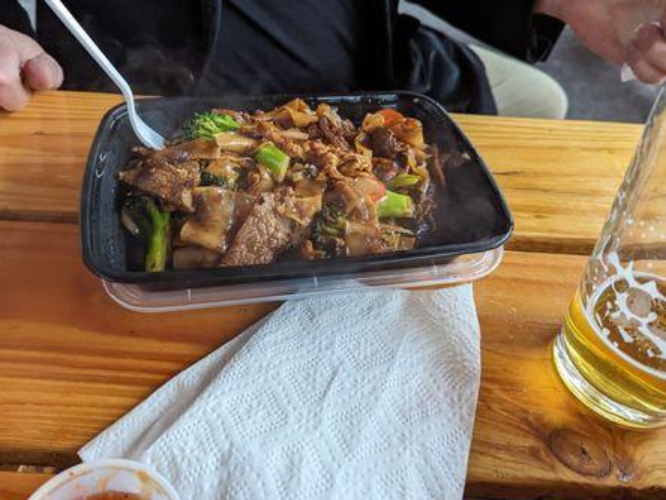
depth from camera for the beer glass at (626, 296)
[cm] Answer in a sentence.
The depth is 47.0 cm.
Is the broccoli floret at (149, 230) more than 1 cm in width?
Yes.
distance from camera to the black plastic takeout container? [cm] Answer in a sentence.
It's roughly 54.0 cm from the lens.
